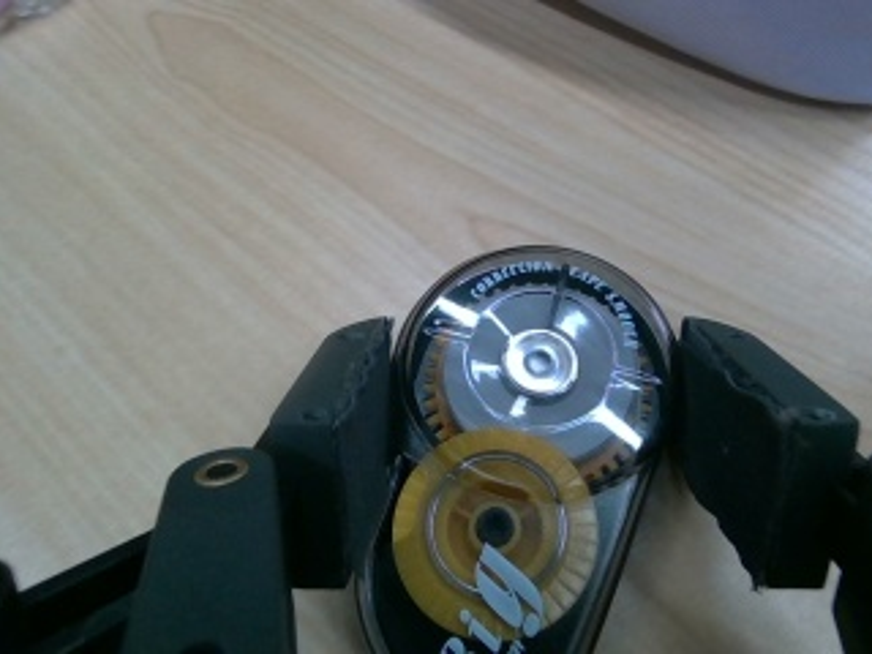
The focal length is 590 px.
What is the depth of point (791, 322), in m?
0.118
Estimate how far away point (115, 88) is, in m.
0.162
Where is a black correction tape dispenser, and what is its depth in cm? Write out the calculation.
Position in the image: (532, 344)
Opposite edges: (403, 439), (648, 478)
Apparent span = sqrt((648 - 403)**2 + (478 - 439)**2) = 248 px
Physical span ~ 3.7 cm
Distance = focal length * physical span / apparent span = 590 * 3.7 / 248 = 8.8 cm
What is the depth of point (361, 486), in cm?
7.4
